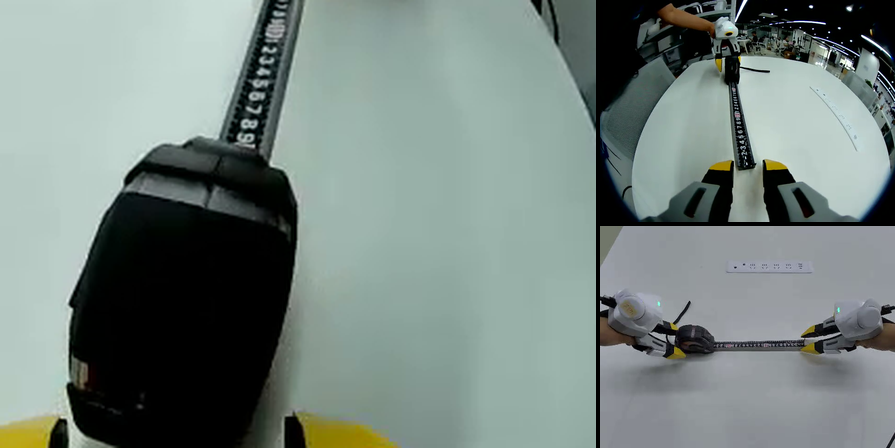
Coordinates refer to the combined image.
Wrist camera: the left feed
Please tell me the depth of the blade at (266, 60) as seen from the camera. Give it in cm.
That's 23.6 centimetres.

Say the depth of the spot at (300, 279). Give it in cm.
18.2 centimetres or so.

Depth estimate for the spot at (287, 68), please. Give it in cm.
Approximately 24.0 centimetres.

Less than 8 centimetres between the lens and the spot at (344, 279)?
no

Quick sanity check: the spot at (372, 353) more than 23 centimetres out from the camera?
no

